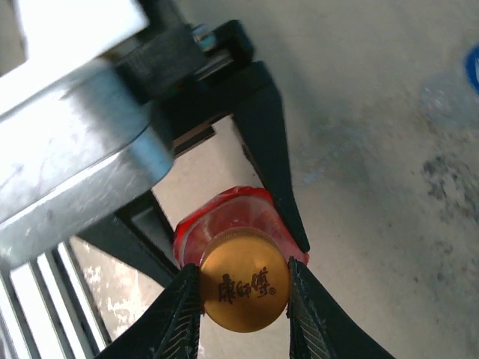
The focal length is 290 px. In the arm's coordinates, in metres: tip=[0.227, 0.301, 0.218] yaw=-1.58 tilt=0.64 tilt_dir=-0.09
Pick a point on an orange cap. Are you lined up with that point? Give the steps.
Orange cap: pixel (245, 280)
Where the gripper would land if lowered straight down: (244, 277)
Offset right in the image: about 0.000 m
Offset up in the image: about 0.000 m
Image right, in the arm's axes = (cos(yaw), sin(yaw)) = (cos(-1.58), sin(-1.58)) = (-0.009, -1.000)
Image up, in the arm's axes = (-sin(yaw), cos(yaw)) = (1.000, -0.009)
Move = offset right * image right + offset up * image up = 0.000 * (-0.009, -1.000) + 0.000 * (1.000, -0.009) = (0.000, 0.000) m
Goal = tip + move = (0.227, 0.301) + (0.000, 0.000) = (0.227, 0.301) m
Length of the move = sqrt(0.000^2 + 0.000^2) = 0.000 m
Lined up (within 0.02 m)? 0.000 < 0.02, so yes
